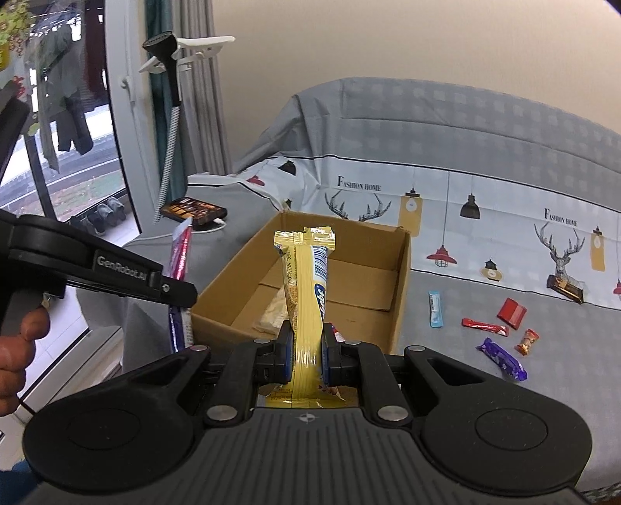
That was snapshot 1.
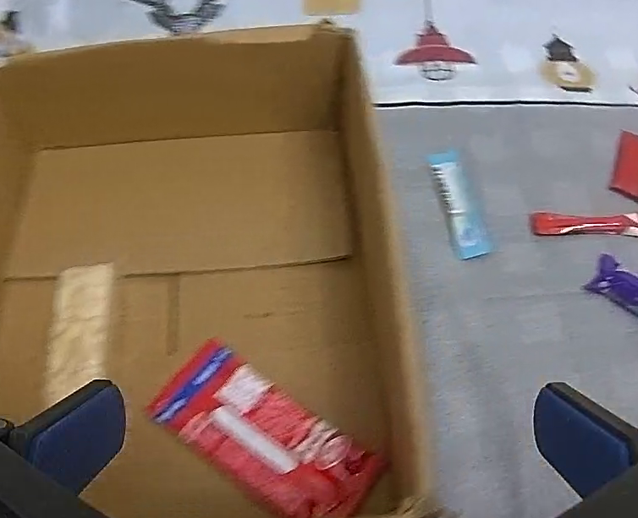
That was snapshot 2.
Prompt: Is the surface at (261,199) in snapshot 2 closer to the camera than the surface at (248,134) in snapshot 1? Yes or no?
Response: Yes

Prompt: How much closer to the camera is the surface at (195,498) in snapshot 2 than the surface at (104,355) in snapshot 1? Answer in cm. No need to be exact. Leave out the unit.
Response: 61

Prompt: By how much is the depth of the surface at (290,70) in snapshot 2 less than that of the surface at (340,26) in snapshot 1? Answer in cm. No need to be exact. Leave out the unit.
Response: 28

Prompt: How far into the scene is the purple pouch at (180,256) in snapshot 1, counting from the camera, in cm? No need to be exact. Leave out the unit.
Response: 21

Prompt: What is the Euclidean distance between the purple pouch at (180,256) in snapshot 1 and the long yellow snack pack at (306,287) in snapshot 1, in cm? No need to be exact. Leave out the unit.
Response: 12

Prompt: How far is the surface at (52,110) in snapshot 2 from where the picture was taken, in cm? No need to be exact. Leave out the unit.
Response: 47

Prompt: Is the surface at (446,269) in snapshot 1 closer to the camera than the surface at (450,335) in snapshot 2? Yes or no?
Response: No

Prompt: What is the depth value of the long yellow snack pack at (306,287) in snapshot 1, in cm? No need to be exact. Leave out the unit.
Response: 14

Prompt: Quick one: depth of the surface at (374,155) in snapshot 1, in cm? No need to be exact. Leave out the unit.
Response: 76

